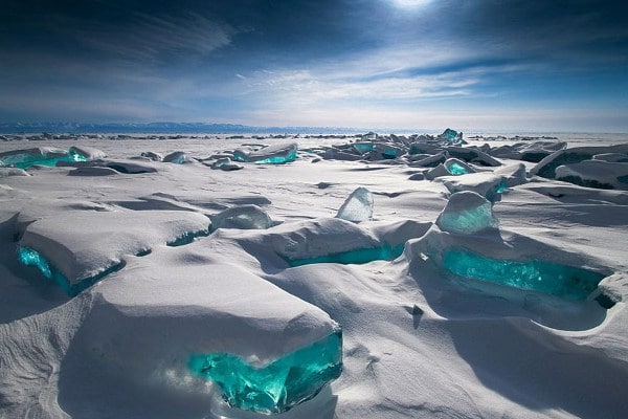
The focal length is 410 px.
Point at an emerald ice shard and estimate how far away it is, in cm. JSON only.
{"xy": [524, 273], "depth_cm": 232.6}
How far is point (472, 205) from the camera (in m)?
2.612
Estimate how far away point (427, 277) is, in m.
2.369
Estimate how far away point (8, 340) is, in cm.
171.4
